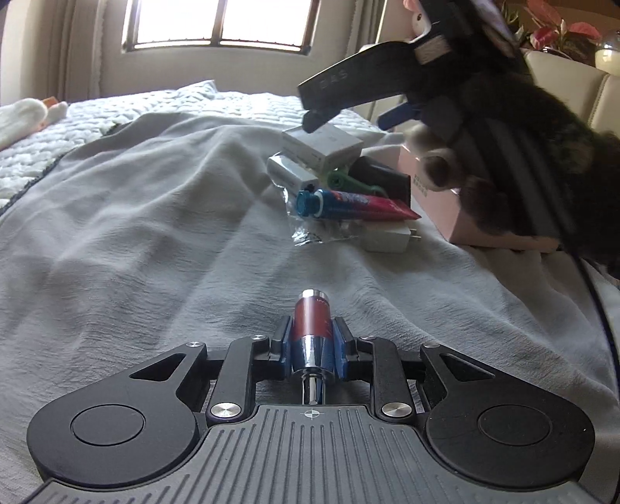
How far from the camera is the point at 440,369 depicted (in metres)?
0.073

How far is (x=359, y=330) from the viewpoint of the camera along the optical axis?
0.519 feet

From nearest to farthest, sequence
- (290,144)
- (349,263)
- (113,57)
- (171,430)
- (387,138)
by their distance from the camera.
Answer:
(171,430) < (349,263) < (290,144) < (387,138) < (113,57)

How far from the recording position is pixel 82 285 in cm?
13.3

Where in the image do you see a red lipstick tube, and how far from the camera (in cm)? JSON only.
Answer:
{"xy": [312, 322], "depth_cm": 12.3}

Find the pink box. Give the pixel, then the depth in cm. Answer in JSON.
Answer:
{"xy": [457, 221], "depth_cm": 26.6}

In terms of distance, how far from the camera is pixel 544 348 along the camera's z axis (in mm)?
159

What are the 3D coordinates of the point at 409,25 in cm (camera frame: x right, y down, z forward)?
(45.5, -105.7, 96.4)

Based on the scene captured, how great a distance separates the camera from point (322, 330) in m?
0.119

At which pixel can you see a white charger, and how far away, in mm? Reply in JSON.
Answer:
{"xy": [388, 237], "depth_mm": 240}

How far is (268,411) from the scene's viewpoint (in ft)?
0.200

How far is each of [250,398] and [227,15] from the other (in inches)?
91.12

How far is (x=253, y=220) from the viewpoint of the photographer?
0.774 ft

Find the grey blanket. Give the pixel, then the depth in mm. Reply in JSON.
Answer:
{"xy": [155, 233], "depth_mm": 188}

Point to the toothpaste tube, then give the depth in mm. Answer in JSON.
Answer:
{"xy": [349, 204], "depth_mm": 233}

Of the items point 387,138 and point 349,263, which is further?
point 387,138

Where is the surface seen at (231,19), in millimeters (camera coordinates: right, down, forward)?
(-567, -1678, 1505)

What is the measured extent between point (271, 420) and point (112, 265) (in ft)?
0.496

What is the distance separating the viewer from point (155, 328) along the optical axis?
0.137 m

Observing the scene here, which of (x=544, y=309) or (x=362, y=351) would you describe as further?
(x=544, y=309)

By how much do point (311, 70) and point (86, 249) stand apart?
2136 millimetres

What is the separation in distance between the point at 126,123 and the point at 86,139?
9.4cm
